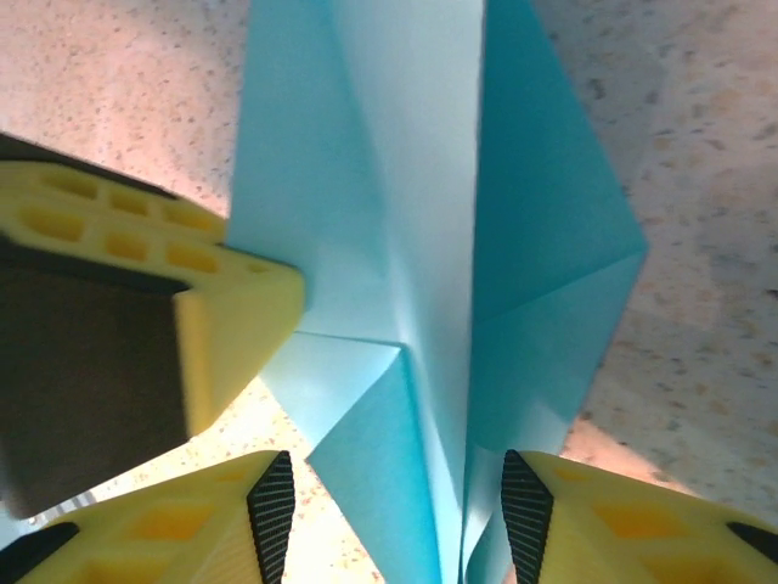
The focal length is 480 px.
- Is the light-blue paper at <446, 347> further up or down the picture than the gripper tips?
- up
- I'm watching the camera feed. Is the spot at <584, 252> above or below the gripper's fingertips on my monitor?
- above
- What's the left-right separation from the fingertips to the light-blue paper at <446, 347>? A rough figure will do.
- right: 1 cm
